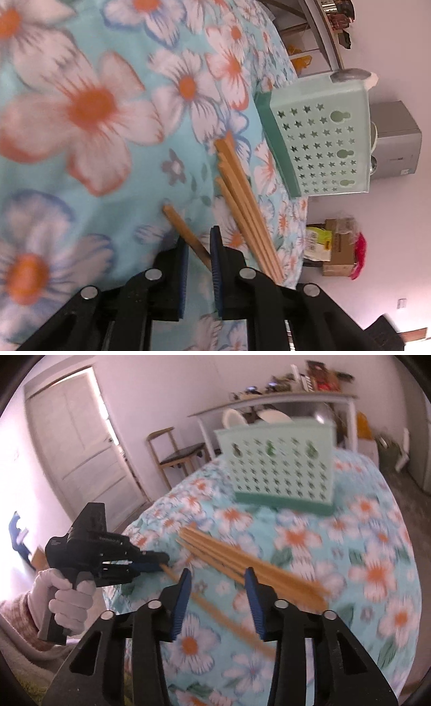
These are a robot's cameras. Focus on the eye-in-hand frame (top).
Query: Which object lies further away from the lens, the single wooden chopstick @ (186, 231) or the floral tablecloth @ (60, 126)?
a: the single wooden chopstick b: the floral tablecloth
Result: a: the single wooden chopstick
Query: Which object lies further away from the lens, point (204, 289) or point (94, 31)?
a: point (94, 31) b: point (204, 289)
Result: b: point (204, 289)
Query: Which object lies further away from the lens, point (178, 139) or point (331, 168)?
a: point (178, 139) b: point (331, 168)
Result: b: point (331, 168)
Query: Which object lies further away from the lens, point (309, 272) or point (338, 97)?
a: point (309, 272) b: point (338, 97)
Result: a: point (309, 272)
Query: What's the range from the camera to point (274, 240)?
a: 37.5 centimeters b: 23.5 centimeters
Result: b: 23.5 centimeters
Query: What is the distance between the single wooden chopstick @ (186, 231) and the floral tablecloth @ (60, 126), measured point to point?
a: 7.5 centimeters b: 14.9 centimeters
Result: a: 7.5 centimeters
